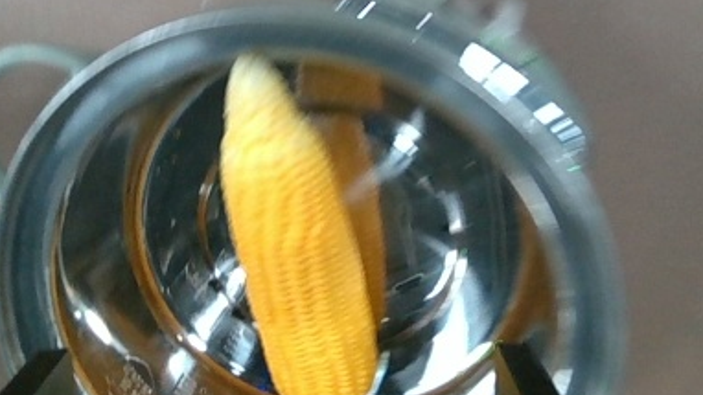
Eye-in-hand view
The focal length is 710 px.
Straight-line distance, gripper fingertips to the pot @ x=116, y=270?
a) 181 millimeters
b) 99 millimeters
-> a
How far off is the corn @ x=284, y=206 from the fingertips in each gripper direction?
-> Left by 7 millimeters, up by 7 millimeters, forward by 105 millimeters
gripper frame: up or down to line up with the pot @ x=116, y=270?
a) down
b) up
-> a
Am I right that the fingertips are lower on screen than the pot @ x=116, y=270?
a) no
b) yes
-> b
